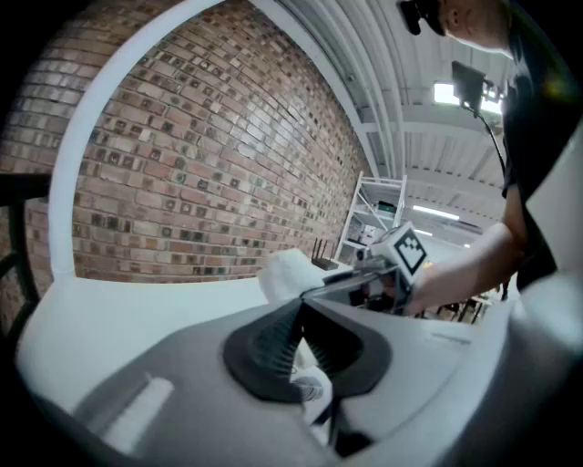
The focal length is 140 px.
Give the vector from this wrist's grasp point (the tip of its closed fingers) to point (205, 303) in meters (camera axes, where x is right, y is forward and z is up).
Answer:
(-0.267, 0.228, -0.158)

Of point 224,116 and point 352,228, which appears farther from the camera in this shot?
point 352,228

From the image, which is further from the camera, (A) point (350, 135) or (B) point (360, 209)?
(B) point (360, 209)

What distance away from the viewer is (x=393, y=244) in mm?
154

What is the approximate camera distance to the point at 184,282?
58.6 centimetres

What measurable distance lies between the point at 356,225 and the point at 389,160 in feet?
4.644

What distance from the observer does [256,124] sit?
0.647 m

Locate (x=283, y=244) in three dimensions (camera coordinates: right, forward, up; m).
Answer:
(-0.073, 1.051, -0.102)

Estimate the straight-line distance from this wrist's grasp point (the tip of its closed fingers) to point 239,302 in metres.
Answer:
0.393

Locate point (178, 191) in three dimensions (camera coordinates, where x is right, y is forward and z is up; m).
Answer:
(-0.505, 0.492, 0.176)

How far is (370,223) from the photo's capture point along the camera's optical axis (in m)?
2.089

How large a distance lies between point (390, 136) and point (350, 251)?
6.323ft

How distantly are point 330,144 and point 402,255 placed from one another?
1.357 metres

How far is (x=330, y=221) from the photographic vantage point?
1.498 metres

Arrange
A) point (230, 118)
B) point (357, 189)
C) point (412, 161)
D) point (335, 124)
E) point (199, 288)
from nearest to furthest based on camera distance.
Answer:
point (199, 288)
point (230, 118)
point (335, 124)
point (357, 189)
point (412, 161)

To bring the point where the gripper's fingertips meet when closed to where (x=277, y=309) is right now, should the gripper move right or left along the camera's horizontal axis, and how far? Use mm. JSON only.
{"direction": "left", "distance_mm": 19}

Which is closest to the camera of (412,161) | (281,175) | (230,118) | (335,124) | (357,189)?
(230,118)

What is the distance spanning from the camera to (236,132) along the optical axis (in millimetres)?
591

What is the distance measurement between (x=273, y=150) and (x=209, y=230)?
1.964 feet

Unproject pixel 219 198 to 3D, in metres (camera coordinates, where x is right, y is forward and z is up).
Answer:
(-0.374, 0.634, 0.168)

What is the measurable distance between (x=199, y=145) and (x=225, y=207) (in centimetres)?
32.7

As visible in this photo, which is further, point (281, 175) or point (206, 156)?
point (281, 175)

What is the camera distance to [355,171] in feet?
5.590

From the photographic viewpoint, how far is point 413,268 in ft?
0.477

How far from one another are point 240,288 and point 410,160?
3.184 m

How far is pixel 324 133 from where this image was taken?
3.529 ft

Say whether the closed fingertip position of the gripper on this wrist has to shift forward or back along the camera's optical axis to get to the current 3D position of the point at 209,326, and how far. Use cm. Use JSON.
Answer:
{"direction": "back", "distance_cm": 4.8}
